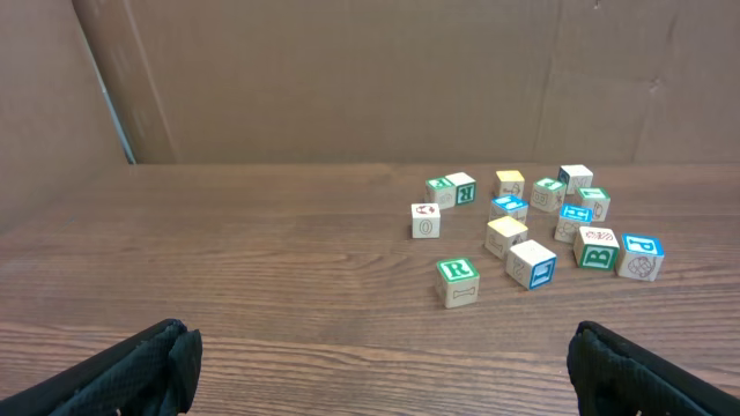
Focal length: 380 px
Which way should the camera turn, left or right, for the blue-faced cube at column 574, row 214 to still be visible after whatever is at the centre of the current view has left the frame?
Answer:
Right.
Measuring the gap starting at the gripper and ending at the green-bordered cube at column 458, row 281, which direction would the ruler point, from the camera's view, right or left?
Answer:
Right.
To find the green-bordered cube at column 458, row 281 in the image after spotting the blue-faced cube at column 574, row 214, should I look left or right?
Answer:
Left.
